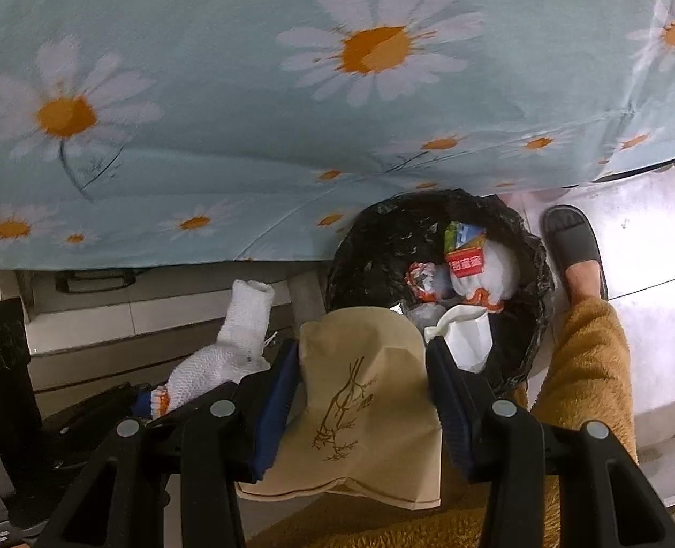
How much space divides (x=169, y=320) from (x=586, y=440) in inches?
33.21

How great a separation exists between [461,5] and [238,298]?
165 millimetres

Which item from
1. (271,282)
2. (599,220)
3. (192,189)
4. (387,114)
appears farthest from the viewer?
(271,282)

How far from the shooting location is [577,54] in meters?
0.077

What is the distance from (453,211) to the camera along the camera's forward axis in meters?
0.335

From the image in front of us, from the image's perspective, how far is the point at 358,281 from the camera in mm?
401

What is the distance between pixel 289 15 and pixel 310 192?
17.5 centimetres

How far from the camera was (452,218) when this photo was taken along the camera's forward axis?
1.172ft

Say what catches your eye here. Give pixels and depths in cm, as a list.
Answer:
- daisy tablecloth (236,7): 5.4 cm
- bin liner (379,248): 39.4 cm
- matt brown paper bag (364,393): 9.6 cm

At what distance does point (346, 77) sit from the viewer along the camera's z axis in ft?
0.307

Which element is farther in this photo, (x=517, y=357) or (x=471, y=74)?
(x=517, y=357)

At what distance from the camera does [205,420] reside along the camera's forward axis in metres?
0.071

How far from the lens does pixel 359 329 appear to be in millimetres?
101

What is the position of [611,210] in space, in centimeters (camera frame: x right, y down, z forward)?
(62.4, -14.4, 54.9)

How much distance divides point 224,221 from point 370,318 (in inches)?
6.81

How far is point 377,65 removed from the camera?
0.290 feet

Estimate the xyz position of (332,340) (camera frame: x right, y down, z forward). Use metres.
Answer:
(-0.002, 0.021, 0.104)

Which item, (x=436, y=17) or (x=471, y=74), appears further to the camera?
(x=471, y=74)
